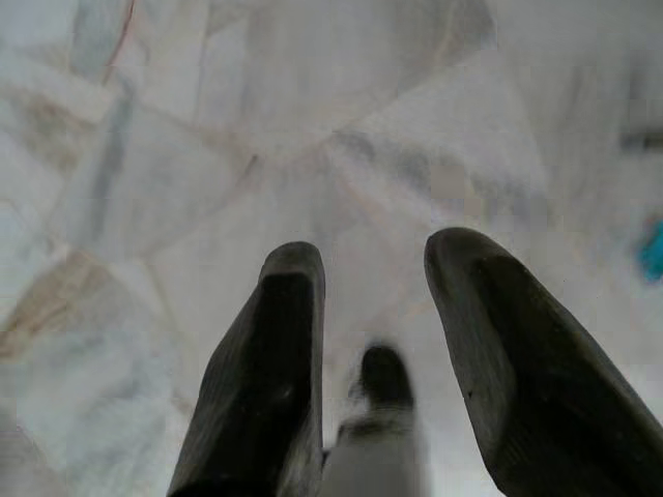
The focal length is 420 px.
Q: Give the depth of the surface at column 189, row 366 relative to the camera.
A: 27.9 inches.
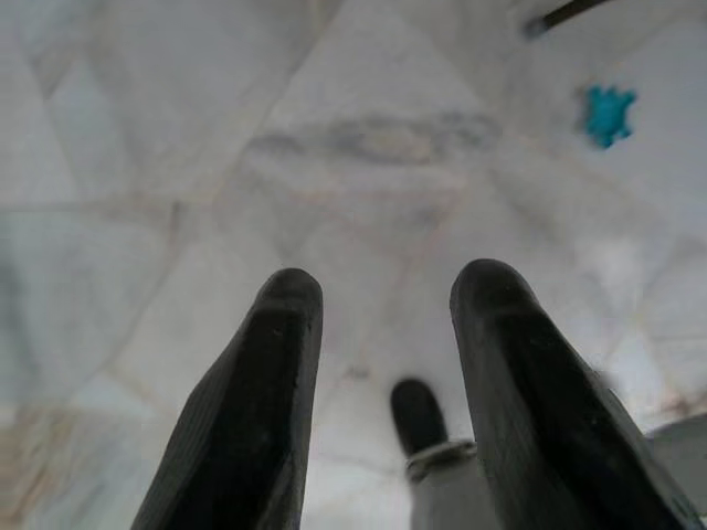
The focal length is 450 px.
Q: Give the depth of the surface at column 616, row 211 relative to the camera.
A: 25.7 inches.
